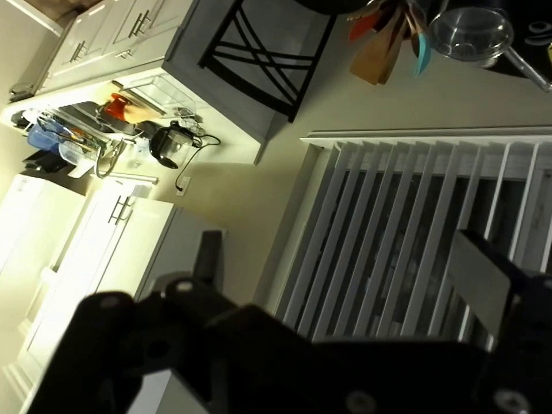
Q1. Distance, point (61,302) to point (20,223)?
(1) 1.35 m
(2) 2.32 m
A1. 1

Q2. Is point (172,342) nearer the camera than point (89,351), or is it the reverse?
(1) point (172,342)
(2) point (89,351)
A2. 2

Q3. Find the depth of point (61,302).
(1) 4.06 m
(2) 7.19 m
(3) 12.74 m
(4) 2.29 m
A3. 4

Q4. How much farther into the scene does point (83,267) lie than point (459,259)?
(1) 0.69 m
(2) 0.39 m
(3) 2.14 m
(4) 1.21 m
A4. 3

Q5. What's the z-distance of point (45,223) from the camera?
(1) 3.39 m
(2) 5.03 m
A5. 1

